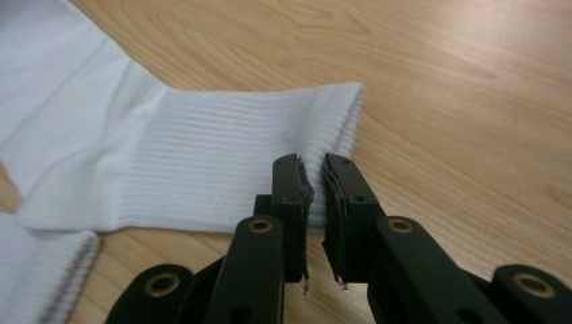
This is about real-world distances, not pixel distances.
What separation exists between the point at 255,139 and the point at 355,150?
4.8 centimetres

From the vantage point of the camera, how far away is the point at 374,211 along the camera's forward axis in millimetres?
74

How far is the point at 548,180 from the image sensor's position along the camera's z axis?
0.430 ft

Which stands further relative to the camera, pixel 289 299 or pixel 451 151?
pixel 451 151

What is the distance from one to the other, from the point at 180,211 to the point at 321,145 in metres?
0.07

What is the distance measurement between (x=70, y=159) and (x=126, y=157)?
3.4cm

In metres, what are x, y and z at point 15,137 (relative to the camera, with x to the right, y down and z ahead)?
(-0.140, -0.013, 0.151)

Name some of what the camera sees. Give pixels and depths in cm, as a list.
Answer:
- ribbed cuff (203,155): 14.1 cm

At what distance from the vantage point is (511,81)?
0.507 ft

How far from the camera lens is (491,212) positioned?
12.6cm

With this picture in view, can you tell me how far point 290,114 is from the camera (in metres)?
0.14

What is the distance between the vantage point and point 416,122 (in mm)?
146

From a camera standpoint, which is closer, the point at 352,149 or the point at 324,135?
the point at 324,135

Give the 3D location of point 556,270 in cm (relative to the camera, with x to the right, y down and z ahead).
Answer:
(10.7, 4.3, 11.5)

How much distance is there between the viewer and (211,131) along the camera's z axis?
139 millimetres

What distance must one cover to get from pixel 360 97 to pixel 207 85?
83mm

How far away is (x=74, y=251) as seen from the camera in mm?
121
